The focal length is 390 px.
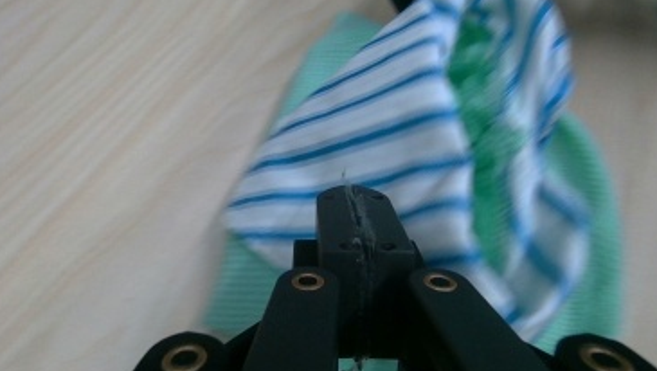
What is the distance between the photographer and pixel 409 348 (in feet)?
0.244

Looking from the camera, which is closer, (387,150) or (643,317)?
(387,150)

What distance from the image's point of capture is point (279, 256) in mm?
146

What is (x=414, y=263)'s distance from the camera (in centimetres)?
8.0

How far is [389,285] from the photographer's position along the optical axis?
0.078 meters

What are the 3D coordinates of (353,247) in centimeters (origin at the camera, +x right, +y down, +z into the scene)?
(0.5, 1.3, 8.0)

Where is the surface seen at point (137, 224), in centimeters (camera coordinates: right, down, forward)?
(-7.9, 1.6, 15.8)

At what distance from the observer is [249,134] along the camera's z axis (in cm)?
18.5

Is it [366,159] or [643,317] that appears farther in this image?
[643,317]

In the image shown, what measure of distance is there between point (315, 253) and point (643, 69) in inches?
9.79

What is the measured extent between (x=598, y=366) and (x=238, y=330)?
114 millimetres

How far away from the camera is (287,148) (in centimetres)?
16.4

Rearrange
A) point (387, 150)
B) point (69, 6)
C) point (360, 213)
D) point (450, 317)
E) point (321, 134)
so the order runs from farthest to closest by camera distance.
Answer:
point (69, 6)
point (321, 134)
point (387, 150)
point (360, 213)
point (450, 317)

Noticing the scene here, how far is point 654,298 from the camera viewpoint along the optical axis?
165 millimetres

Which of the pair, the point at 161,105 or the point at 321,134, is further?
the point at 161,105

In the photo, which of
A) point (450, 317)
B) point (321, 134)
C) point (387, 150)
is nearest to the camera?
point (450, 317)

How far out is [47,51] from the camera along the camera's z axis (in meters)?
0.198

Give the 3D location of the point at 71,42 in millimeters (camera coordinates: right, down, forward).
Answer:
(-136, -76, 203)

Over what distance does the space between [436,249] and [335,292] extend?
0.052m

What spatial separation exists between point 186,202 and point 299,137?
2.19 inches

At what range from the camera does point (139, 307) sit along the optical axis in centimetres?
14.2

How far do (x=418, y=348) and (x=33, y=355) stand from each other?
137 millimetres

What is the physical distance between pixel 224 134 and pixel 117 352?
0.100 metres
